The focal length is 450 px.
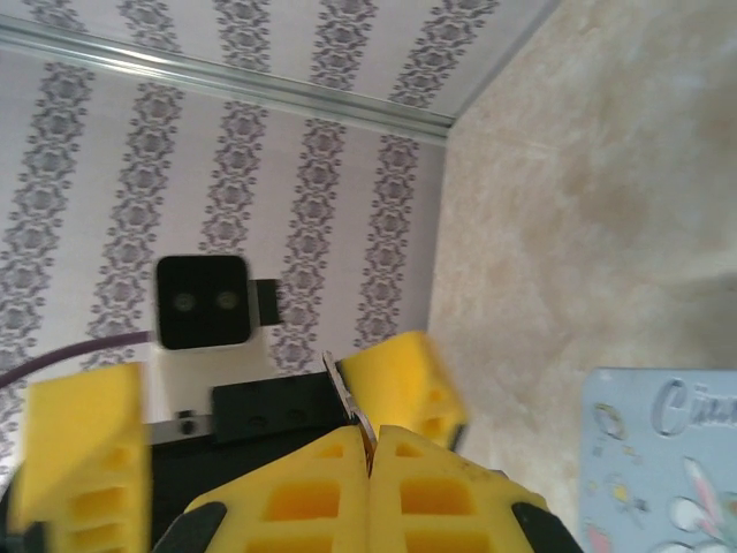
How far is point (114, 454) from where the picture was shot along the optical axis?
97 millimetres

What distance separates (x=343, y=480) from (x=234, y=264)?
15.3cm

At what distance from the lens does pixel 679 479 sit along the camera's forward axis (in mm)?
170

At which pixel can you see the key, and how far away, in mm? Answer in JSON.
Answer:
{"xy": [349, 398], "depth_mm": 167}

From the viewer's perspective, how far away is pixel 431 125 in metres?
0.79

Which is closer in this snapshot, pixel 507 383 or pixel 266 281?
pixel 266 281

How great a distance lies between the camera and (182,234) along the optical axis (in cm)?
71.0

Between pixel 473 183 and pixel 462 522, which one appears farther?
pixel 473 183

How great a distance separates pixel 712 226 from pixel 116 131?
768mm

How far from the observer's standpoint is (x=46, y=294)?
662mm

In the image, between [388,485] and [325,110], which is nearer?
[388,485]

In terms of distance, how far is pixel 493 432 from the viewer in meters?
0.46

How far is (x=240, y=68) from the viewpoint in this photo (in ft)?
2.36

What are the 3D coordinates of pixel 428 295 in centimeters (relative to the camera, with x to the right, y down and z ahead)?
(10.3, 2.4, 77.8)

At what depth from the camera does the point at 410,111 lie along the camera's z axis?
2.542ft

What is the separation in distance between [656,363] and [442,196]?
1.632 ft

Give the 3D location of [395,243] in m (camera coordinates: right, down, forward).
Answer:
(0.046, -0.065, 0.781)

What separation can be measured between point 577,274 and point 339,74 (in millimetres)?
511
